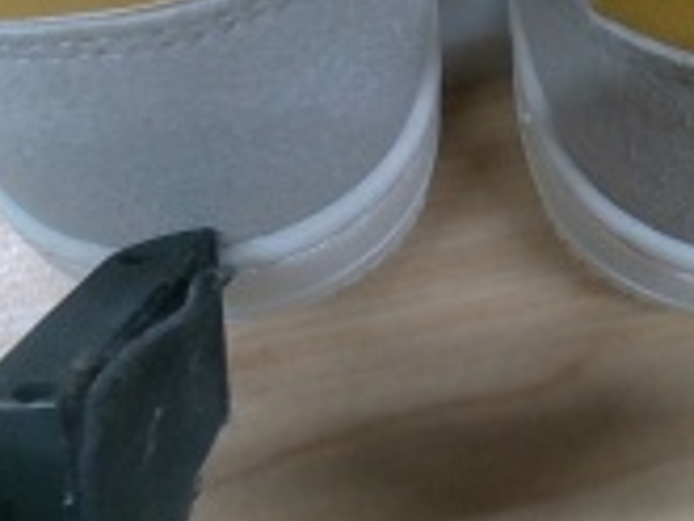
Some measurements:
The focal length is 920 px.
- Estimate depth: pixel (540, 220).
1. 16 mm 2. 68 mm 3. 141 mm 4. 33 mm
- 3.
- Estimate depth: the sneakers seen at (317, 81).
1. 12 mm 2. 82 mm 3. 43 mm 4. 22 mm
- 2.
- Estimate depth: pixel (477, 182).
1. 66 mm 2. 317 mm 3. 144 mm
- 3.
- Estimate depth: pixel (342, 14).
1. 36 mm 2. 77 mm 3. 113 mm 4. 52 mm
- 2.
